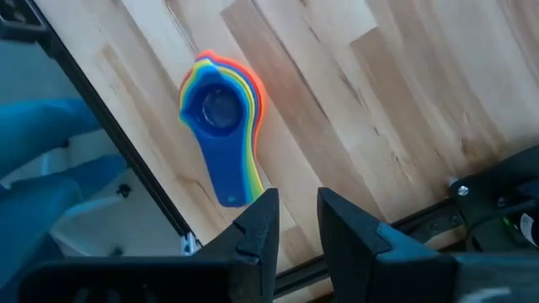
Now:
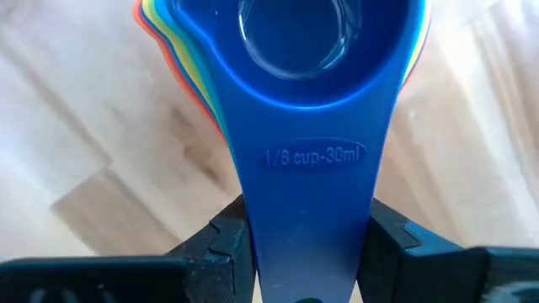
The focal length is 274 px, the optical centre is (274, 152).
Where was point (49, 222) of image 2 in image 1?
[217, 22]
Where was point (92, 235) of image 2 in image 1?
[236, 30]
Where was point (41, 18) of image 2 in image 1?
out of view
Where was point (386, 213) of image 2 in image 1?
on the gripper
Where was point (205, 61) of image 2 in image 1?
moved
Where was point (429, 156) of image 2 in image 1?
out of view
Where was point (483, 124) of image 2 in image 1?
out of view
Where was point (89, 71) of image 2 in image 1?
out of view
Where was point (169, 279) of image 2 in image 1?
on the gripper
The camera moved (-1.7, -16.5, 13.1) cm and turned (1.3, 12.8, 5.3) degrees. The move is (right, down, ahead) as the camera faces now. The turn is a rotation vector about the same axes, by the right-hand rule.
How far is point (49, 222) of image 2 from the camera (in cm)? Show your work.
Same point in image 1: (217, 22)
Lens distortion: small
Without the rotation = (217, 22) rotated by (-1.3, -12.8, -5.3) degrees = (137, 29)
Parallax in y = 29 - 222 = -193 px
Pixels from centre = 29 - 152 = -123 px
Depth = (focal length * move down - pixels from centre * move ahead) / parallax = (274 * (-16.5) - (-123) * 13.1) / (-193) = (-4521 - (-1611.3)) / (-193) = -2909.7 / (-193) = 15.1 cm
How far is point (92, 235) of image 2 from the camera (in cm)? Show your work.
Same point in image 1: (236, 30)
Lens distortion: small
Without the rotation = (236, 30) rotated by (-1.3, -12.8, -5.3) degrees = (160, 37)
Parallax in y = 37 - 235 = -198 px
Pixels from centre = 37 - 152 = -115 px
Depth = (focal length * move down - pixels from centre * move ahead) / parallax = (274 * (-16.5) - (-115) * 13.1) / (-198) = (-4521 - (-1506.5)) / (-198) = -3014.5 / (-198) = 15.2 cm
